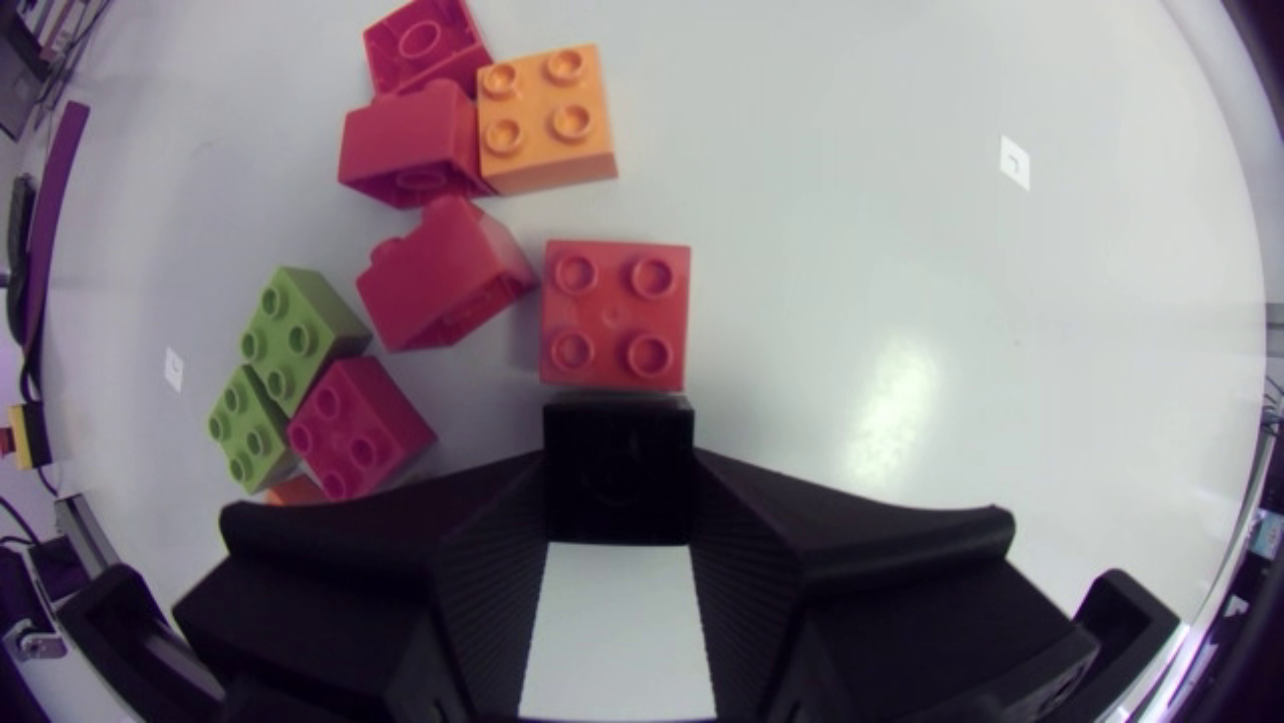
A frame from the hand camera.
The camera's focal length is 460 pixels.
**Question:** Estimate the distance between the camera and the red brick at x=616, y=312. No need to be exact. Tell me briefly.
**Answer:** Close to 4 inches.

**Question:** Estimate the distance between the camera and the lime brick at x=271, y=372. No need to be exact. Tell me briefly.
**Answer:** Close to 4 inches.

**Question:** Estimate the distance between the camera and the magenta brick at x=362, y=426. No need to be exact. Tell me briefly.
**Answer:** Close to 4 inches.

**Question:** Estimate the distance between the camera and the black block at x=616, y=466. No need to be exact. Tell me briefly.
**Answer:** Close to 4 inches.

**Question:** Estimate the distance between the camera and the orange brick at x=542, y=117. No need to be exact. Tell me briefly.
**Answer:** Close to 4 inches.

